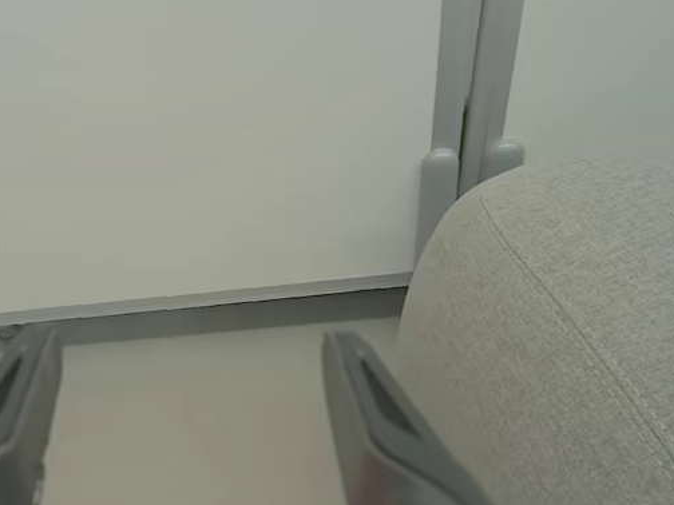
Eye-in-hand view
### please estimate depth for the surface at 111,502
25.9 in

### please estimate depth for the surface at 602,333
14.1 in

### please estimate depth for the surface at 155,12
27.1 in

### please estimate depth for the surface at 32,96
27.6 in

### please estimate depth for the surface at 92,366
33.8 in

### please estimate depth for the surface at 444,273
19.5 in

